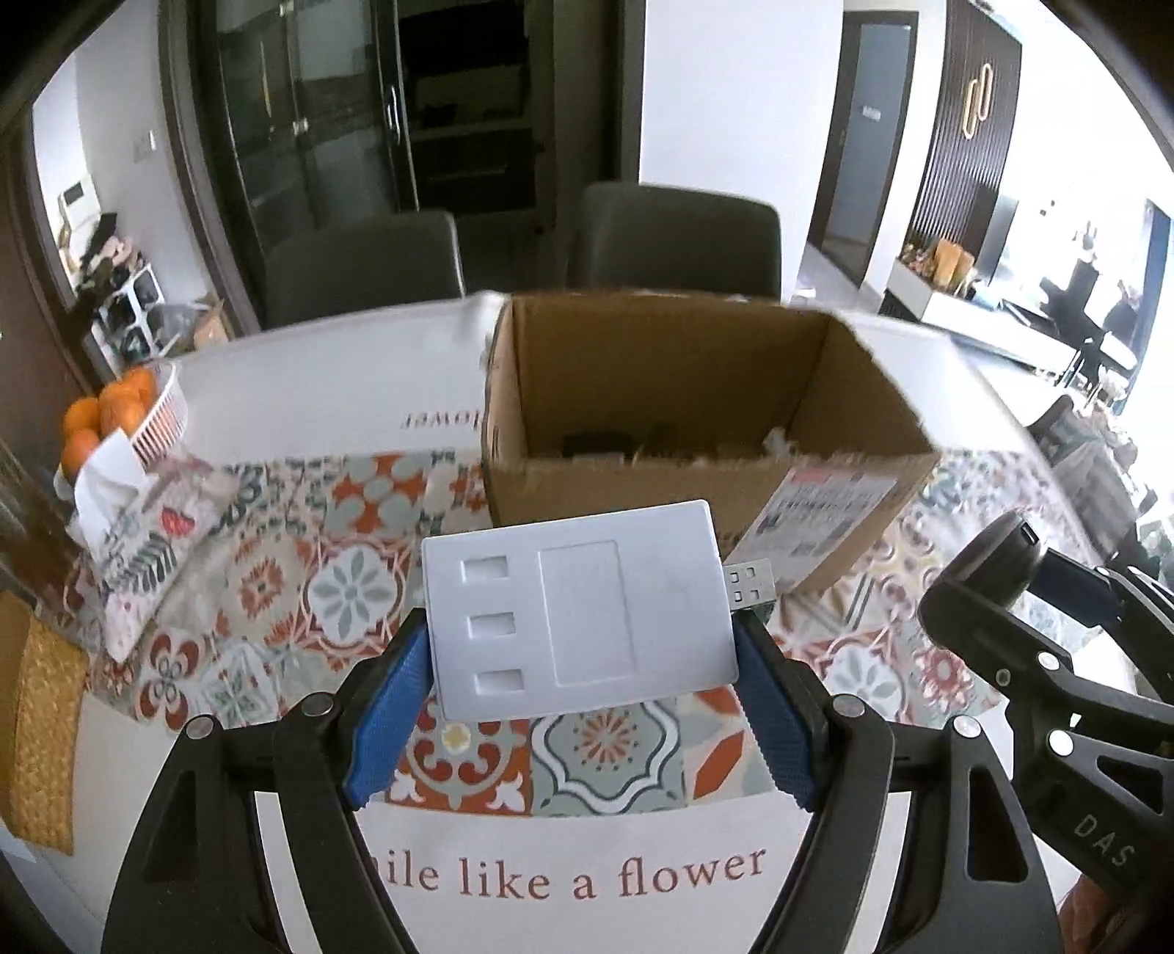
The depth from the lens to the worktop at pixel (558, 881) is 7.5 in.
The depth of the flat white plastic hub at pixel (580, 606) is 4.2 in.
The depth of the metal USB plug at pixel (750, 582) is 4.4 in.
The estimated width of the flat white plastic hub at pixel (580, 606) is 1.9 in.
